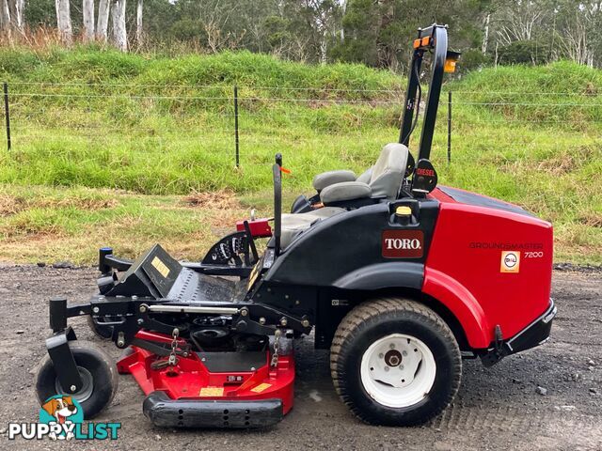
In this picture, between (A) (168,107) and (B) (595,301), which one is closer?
(B) (595,301)

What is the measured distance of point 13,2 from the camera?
28.9m

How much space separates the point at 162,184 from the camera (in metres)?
10.8

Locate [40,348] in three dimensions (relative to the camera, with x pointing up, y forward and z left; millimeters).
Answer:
(-881, 4809, 1867)

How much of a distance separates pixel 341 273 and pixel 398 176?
80 cm

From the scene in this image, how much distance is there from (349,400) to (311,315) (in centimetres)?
53

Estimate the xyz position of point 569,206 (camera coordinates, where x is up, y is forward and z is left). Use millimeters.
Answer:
(269, 9352, -3750)

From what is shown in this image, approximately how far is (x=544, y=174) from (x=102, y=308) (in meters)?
8.65

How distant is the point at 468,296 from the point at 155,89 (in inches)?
506

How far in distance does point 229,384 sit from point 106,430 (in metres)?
0.70

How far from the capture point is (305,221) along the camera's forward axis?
430cm

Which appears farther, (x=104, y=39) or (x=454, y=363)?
(x=104, y=39)

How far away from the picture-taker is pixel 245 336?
401 cm

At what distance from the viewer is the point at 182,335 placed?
13.2 feet

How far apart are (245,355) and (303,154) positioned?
330 inches

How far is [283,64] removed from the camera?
54.0 feet

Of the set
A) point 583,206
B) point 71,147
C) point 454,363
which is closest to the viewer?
point 454,363

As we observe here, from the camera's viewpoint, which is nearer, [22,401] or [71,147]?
[22,401]

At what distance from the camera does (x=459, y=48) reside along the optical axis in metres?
24.0

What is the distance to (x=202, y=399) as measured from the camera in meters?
3.69

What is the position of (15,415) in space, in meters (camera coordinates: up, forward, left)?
(-1.09, 3.82, 1.63)

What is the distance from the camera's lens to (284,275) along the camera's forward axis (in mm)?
3732

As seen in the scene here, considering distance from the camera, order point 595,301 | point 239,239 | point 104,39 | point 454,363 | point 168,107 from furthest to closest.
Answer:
point 104,39, point 168,107, point 595,301, point 239,239, point 454,363
